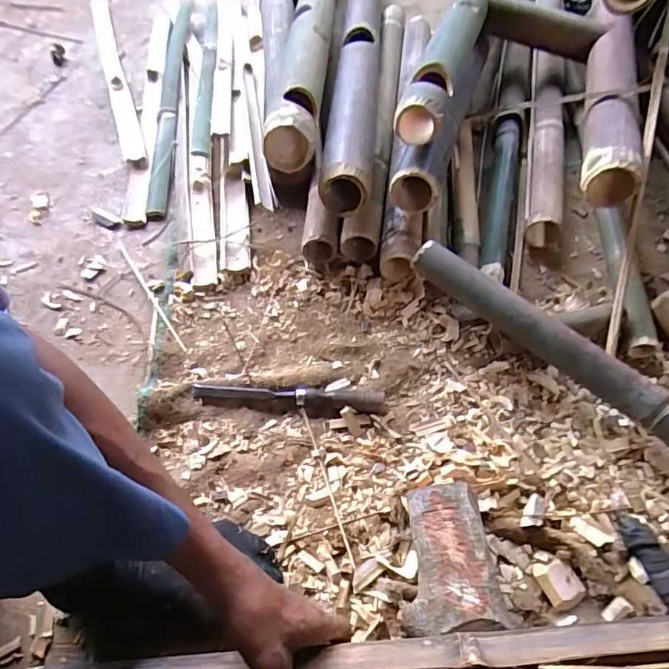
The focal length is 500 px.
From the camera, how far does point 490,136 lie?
891 millimetres

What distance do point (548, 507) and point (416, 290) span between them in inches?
12.67

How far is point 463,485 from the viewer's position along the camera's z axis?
0.514 metres

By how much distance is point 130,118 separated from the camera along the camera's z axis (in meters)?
0.944

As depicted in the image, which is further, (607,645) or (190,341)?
(190,341)

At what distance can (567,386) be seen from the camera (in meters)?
0.646

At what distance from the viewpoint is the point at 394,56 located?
96.2 centimetres

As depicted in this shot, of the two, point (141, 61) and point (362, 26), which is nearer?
point (362, 26)

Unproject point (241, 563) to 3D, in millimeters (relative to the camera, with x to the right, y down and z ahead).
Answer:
(-74, 183, 373)

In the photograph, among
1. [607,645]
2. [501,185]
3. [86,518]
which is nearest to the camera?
[86,518]

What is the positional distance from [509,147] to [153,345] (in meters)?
0.626

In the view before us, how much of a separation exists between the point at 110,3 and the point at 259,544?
1.260 m

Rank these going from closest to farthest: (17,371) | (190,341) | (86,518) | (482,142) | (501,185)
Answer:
1. (17,371)
2. (86,518)
3. (190,341)
4. (501,185)
5. (482,142)

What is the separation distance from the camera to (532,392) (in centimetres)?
64.1

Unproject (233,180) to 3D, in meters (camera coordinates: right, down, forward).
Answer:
(-0.167, -0.245, 0.829)

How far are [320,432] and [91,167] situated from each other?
0.644 meters

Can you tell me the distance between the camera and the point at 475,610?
43.8cm

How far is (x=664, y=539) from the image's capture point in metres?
0.542

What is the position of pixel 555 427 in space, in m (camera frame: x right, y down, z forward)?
(0.263, 0.115, 0.615)

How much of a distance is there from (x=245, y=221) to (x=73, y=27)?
0.725 metres

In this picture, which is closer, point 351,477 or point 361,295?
point 351,477

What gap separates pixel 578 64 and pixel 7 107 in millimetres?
1035

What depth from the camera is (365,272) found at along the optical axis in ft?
2.439
